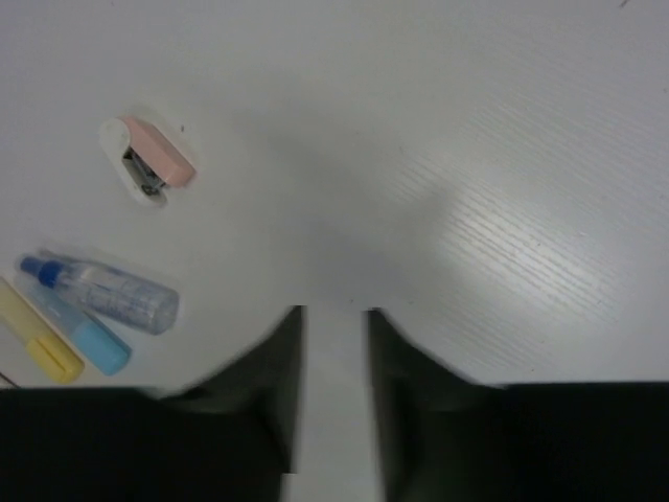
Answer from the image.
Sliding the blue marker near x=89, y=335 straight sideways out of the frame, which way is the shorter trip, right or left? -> left
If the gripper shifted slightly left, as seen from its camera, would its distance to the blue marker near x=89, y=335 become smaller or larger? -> smaller
